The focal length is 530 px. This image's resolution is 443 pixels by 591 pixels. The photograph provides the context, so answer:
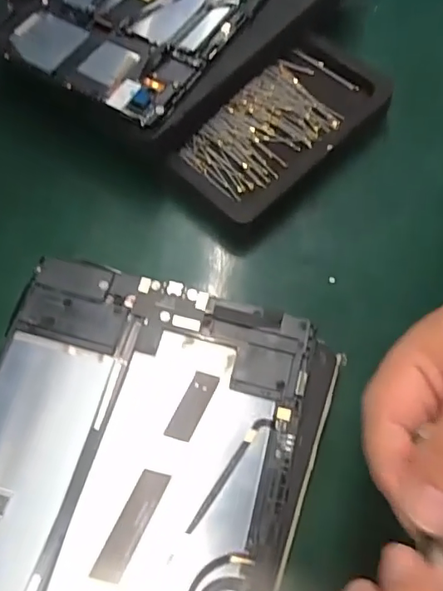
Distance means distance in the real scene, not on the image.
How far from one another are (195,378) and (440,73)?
302 mm

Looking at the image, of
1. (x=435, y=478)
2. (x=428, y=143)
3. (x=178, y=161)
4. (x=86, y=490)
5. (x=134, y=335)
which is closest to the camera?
(x=435, y=478)

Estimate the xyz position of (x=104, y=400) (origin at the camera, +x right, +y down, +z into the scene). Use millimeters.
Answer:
(-55, 49, 253)

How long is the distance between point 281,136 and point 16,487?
246 millimetres

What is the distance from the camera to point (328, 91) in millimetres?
357

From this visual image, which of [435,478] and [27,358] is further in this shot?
[27,358]

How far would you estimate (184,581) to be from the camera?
22.6cm

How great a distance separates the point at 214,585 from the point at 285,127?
0.257 metres

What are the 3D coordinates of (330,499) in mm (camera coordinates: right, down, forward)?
(53, 99, 266)

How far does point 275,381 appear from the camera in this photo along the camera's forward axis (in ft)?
0.852

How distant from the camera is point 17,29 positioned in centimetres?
32.1

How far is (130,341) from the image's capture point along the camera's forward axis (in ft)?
0.864

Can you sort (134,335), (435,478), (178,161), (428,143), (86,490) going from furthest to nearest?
(428,143) → (178,161) → (134,335) → (86,490) → (435,478)

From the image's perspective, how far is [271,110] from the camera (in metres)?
0.340

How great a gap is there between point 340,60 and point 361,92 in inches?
1.09

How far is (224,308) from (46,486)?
0.377ft

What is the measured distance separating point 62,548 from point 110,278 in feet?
0.409

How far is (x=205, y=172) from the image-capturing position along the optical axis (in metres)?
0.324

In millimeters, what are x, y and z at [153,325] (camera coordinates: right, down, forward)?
(-34, 14, 267)

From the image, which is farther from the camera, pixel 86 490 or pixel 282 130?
pixel 282 130

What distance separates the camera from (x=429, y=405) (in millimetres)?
189

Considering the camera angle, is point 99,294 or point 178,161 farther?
point 178,161

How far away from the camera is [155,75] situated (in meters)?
0.310
